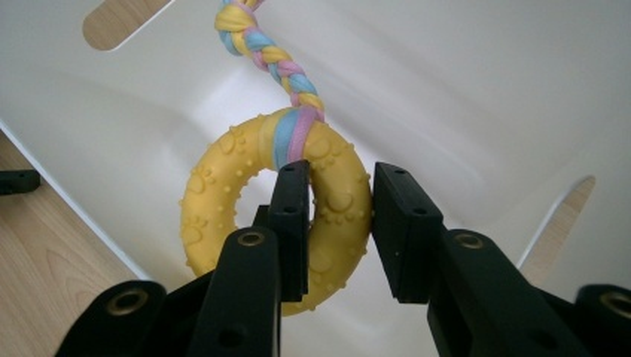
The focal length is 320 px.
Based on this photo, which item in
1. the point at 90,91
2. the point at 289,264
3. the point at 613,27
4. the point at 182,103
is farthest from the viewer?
the point at 182,103

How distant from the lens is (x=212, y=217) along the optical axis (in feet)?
0.327

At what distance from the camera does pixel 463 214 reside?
0.233 m

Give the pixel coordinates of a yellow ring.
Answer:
(225, 216)

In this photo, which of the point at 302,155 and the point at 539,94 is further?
the point at 539,94

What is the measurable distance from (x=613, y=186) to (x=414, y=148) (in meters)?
0.142

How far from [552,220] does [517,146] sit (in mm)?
73

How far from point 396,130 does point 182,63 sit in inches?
6.87

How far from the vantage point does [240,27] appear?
13.9cm

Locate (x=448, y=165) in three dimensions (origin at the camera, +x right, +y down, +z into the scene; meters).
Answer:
(0.101, -0.009, 0.244)

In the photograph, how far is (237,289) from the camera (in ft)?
0.184

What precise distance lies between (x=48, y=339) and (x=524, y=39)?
0.352 m

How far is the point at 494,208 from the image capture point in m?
0.226

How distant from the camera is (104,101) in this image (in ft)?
0.697

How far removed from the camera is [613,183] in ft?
0.388

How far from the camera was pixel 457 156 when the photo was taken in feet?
0.793

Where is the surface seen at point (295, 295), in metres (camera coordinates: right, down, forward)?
(-0.005, 0.028, 0.077)

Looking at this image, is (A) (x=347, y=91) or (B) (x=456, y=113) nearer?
(B) (x=456, y=113)
